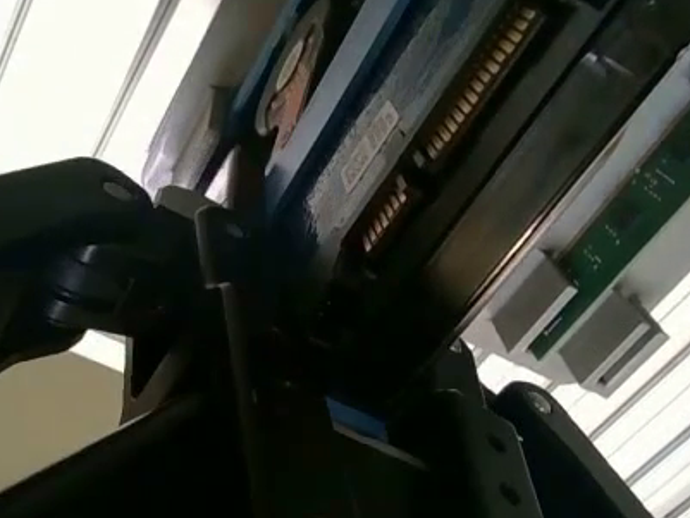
For this image, is the camera closer to the disk seen at [415, 98] or not, when compared with the spot at [303, 95]? Yes or no?
yes
the spot at [30, 105] further than 100 mm from cam
Yes or no?
yes
What distance is there between the disk seen at [415, 98] and the spot at [119, 446], in mm?
Looks like 68 mm.
Estimate depth: the spot at [116, 348]. (Unit: mm)
275 mm.
How far does the camera sit from the spot at [548, 30], in mm?
Roughly 94 mm from the viewpoint.
distance from camera to the spot at [320, 28], in mm?
Estimated at 155 mm.
Camera-wise, the spot at [119, 446] or the spot at [623, 314], which is closer?
the spot at [119, 446]
